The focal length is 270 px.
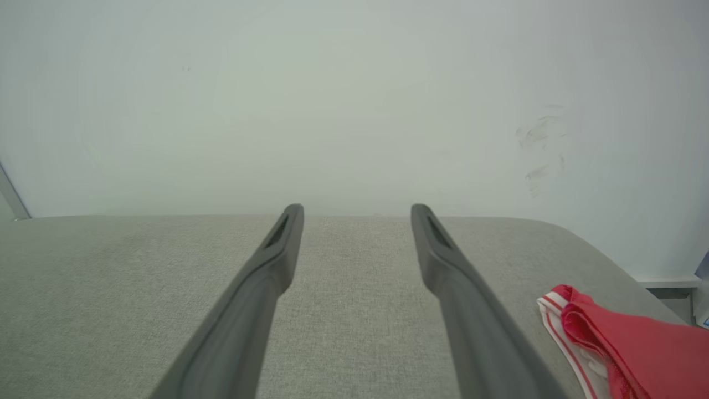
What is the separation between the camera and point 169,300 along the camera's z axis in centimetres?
28.8

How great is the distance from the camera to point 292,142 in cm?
60.2

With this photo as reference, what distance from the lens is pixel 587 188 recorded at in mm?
595

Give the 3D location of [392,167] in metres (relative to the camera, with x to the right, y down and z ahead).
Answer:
(0.089, -0.067, 0.608)

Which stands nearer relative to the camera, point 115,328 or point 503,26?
point 115,328

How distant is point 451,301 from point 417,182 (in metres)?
0.559

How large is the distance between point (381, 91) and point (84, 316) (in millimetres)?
551

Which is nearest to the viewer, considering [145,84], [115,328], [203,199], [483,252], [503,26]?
[115,328]

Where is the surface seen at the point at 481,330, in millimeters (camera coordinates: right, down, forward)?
(31, 32, 65)

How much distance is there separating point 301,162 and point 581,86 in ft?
1.932

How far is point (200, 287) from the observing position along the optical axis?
306mm

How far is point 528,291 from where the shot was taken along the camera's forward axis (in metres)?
0.300

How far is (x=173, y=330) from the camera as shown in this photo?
25.5 centimetres

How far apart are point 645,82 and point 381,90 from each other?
51.3cm

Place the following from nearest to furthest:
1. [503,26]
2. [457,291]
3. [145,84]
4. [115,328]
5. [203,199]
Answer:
[457,291], [115,328], [503,26], [145,84], [203,199]

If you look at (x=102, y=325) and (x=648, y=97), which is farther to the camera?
(x=648, y=97)

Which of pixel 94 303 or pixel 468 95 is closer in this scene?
pixel 94 303

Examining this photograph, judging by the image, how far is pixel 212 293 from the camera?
11.71 inches

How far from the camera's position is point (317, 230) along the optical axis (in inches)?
16.82

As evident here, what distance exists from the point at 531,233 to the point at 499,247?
0.272 feet

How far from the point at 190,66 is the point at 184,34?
61 mm

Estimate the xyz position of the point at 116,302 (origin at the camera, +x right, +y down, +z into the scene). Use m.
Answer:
(-0.257, 0.114, 0.286)

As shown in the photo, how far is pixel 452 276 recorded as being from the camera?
0.255 feet
